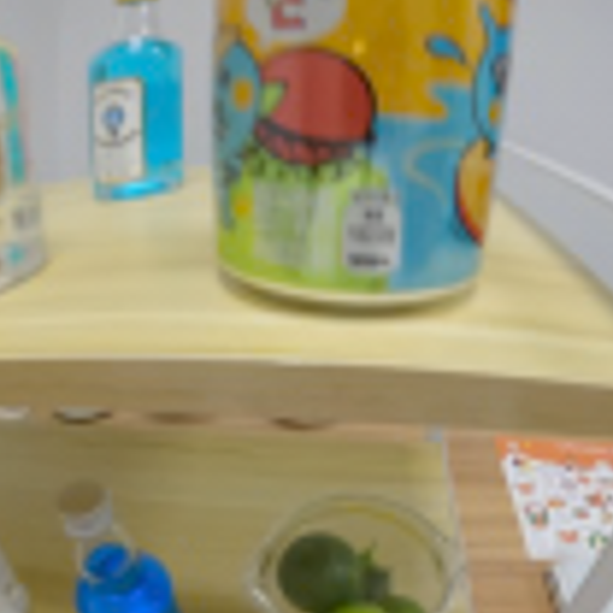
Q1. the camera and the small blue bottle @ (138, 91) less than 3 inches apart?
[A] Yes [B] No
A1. [B] No

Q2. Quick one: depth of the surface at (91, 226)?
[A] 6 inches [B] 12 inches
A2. [A] 6 inches

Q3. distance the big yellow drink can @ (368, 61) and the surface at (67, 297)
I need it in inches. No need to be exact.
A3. 3 inches

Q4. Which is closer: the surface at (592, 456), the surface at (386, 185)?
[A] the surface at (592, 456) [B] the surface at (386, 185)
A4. [B] the surface at (386, 185)

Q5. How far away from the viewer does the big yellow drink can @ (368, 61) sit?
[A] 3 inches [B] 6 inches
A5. [A] 3 inches

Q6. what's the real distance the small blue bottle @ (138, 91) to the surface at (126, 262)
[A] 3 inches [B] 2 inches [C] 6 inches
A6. [A] 3 inches

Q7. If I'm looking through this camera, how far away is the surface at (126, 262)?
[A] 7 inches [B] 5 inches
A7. [B] 5 inches

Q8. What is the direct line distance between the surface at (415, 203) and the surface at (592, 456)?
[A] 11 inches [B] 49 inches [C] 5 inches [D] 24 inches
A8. [D] 24 inches

